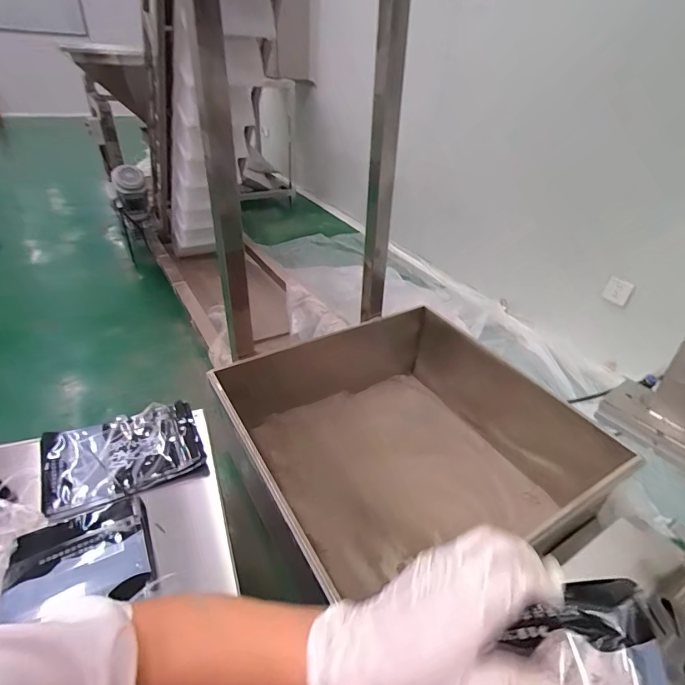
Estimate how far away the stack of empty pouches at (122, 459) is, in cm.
79.4
